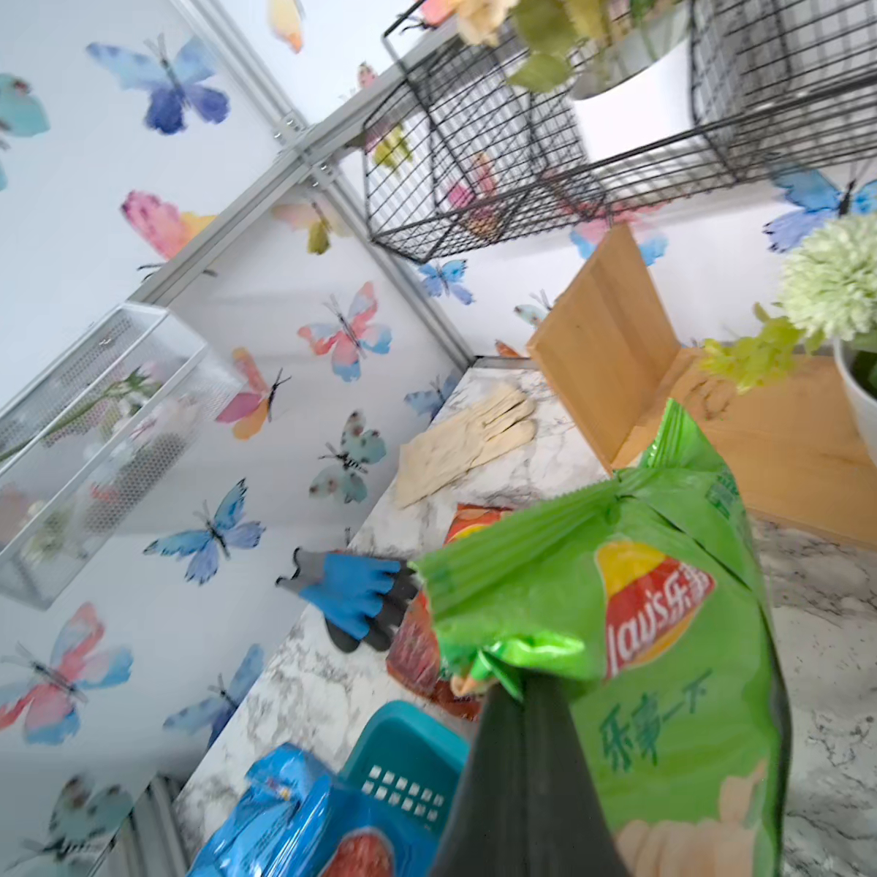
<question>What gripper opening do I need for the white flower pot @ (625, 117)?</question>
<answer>70 mm.</answer>
